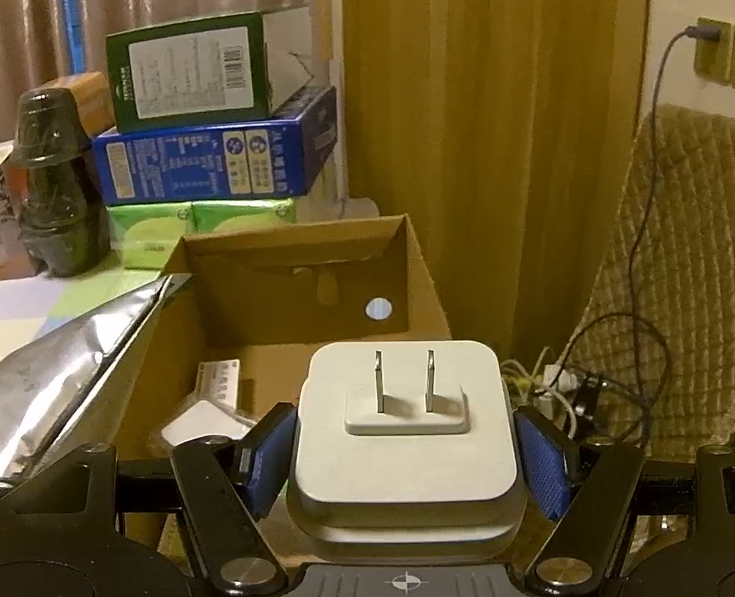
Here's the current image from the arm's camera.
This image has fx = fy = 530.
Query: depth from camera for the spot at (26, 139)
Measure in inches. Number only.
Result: 22.0
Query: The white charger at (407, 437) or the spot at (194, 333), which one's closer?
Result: white charger at (407, 437)
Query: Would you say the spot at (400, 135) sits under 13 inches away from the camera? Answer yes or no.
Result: no
